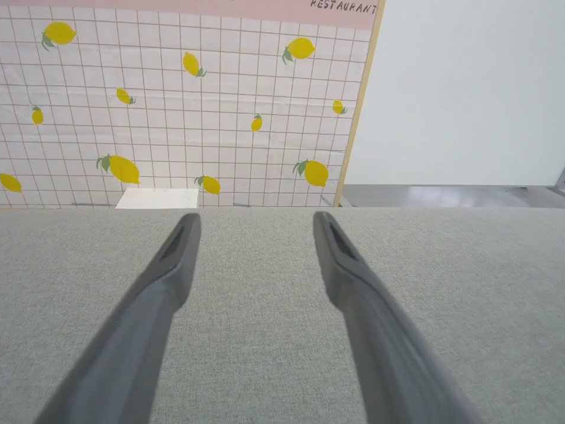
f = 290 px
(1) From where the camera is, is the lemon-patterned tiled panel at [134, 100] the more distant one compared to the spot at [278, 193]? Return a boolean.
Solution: False
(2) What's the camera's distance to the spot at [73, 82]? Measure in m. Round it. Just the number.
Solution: 0.64
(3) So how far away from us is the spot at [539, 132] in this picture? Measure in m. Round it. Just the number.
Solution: 1.27
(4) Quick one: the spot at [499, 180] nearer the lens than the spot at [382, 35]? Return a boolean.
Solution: False
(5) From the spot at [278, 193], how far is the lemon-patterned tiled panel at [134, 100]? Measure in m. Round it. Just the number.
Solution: 0.51
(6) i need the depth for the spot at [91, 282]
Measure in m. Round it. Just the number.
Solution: 0.24
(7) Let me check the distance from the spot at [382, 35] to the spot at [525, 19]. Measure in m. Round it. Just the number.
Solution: 0.52
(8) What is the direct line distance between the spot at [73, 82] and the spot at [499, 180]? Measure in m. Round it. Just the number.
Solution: 1.65
